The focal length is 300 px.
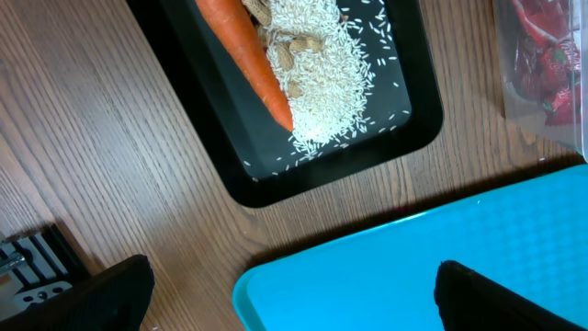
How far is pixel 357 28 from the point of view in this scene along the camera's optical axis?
0.245 metres

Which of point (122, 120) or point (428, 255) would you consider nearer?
point (122, 120)

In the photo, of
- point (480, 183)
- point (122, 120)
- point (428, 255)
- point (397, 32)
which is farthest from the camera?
point (428, 255)

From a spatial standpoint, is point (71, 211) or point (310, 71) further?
point (71, 211)

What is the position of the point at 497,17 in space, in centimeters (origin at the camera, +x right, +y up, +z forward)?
(16.7, 12.3, 24.4)

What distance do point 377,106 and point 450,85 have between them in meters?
0.068

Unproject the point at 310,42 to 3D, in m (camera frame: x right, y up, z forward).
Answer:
(0.012, 0.098, 0.237)

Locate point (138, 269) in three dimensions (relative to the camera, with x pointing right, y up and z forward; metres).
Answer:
(-0.046, -0.030, 0.087)

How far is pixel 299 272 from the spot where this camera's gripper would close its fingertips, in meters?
0.252

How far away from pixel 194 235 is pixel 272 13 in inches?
9.09

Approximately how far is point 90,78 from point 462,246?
404mm

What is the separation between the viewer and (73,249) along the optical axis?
324 mm

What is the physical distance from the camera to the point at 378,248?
12.68 inches

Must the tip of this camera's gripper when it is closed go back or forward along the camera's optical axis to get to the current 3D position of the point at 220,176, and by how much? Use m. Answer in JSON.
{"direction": "forward", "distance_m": 0.158}

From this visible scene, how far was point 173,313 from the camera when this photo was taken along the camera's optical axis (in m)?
0.357

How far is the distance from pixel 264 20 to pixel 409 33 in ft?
0.371

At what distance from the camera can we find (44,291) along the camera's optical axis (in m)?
0.305

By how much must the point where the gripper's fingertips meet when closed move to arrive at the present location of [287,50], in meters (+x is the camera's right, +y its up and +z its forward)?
(-0.006, 0.126, 0.141)

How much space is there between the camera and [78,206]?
0.306 m

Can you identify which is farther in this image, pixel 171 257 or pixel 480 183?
pixel 171 257

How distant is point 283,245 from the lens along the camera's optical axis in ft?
1.062

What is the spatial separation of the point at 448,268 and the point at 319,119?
191 mm

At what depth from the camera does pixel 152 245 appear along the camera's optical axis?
1.060 ft

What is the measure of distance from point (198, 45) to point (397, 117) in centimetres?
18.4

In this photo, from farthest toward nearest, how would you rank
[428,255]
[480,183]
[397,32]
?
1. [428,255]
2. [480,183]
3. [397,32]

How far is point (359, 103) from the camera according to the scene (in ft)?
0.869

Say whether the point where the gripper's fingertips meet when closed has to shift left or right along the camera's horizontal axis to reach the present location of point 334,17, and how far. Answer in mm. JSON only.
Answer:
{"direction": "right", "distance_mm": 33}
